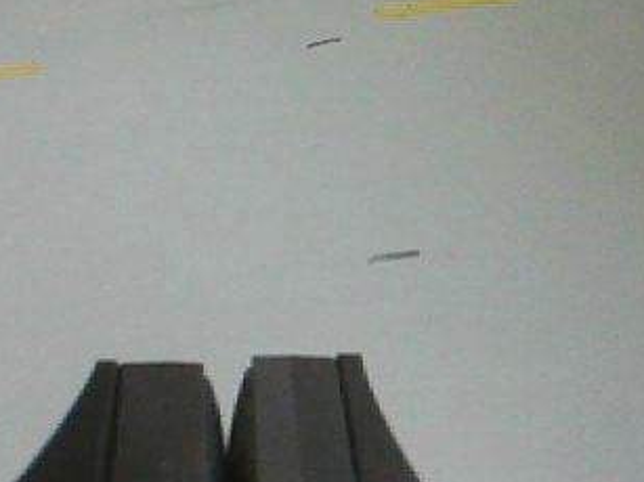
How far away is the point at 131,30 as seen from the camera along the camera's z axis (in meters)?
1.961

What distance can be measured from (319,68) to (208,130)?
10.34 inches

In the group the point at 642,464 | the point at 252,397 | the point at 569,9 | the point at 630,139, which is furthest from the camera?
the point at 569,9

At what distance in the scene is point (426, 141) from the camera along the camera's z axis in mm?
1649

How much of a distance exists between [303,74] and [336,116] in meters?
0.148

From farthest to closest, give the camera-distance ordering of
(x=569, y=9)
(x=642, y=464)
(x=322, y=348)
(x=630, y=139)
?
(x=569, y=9)
(x=630, y=139)
(x=322, y=348)
(x=642, y=464)

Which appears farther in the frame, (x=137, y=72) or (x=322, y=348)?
(x=137, y=72)

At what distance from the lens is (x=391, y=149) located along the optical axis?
1636mm

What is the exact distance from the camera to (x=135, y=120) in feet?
5.635

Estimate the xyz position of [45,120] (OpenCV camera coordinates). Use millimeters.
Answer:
(-473, -206, 1724)

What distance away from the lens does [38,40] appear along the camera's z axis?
1.943m

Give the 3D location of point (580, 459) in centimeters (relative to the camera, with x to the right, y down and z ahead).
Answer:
(27.8, 23.7, 118.2)

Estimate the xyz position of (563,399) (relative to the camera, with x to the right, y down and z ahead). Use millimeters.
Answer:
(277, 181, 1249)

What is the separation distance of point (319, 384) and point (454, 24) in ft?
6.084

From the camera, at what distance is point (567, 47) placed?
1.863 m

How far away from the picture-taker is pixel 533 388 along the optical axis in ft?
4.137

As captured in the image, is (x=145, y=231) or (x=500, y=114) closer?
(x=145, y=231)

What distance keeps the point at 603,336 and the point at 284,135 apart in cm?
60.7

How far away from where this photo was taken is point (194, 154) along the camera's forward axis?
1.638 meters

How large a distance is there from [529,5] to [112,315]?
3.507 feet

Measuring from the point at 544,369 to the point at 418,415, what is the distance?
6.68 inches

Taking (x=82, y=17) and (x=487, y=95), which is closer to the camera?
(x=487, y=95)

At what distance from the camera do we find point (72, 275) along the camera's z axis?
1.424m
